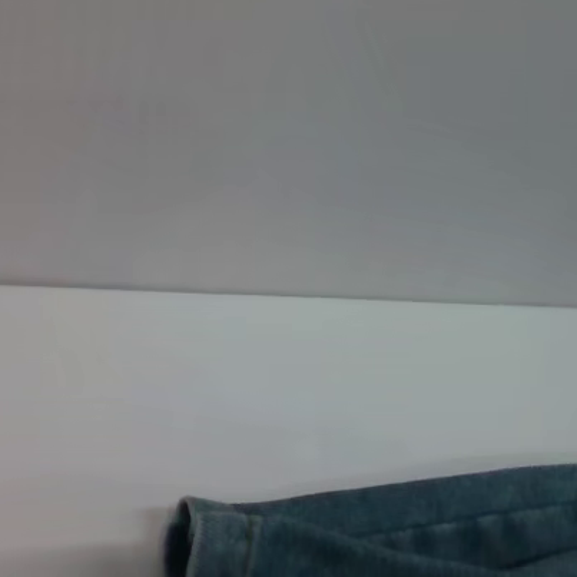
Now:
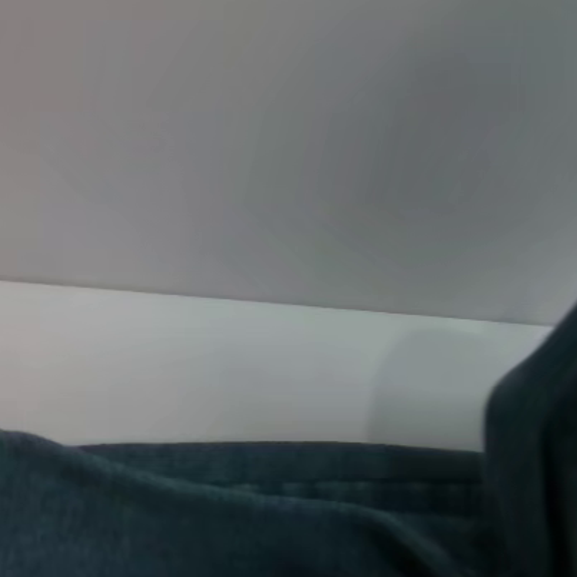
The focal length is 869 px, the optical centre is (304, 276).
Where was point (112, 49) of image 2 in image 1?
[360, 104]
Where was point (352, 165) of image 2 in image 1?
out of view
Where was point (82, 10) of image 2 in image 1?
[337, 73]
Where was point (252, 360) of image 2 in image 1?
[472, 376]
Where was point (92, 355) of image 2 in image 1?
[330, 379]
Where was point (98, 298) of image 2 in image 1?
[327, 317]
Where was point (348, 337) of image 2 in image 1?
[560, 345]
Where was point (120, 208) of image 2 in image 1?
[352, 236]
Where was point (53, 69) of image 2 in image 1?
[305, 125]
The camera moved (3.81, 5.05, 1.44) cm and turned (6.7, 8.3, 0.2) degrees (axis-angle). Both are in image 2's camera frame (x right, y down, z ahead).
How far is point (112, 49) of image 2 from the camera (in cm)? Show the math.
Same point in image 1: (360, 104)
Lens distortion: small
With the camera's turn undone = (360, 104) rotated by (-6.7, -8.3, -0.2) degrees = (233, 208)
Disparity in y = 208 - 49 = 159 px
Pixels from centre = 208 - 276 = -68 px
Depth = (focal length × move down - pixels from centre × move ahead) / disparity = (869 × 5.05 - (-68) × 1.44) / 159 = (4388.45 - (-97.92)) / 159 = 4486.37 / 159 = 28.2 cm
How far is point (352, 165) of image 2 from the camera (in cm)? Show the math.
Same point in image 1: out of view, so can't triangulate
Estimated depth ≈ 34.8 cm
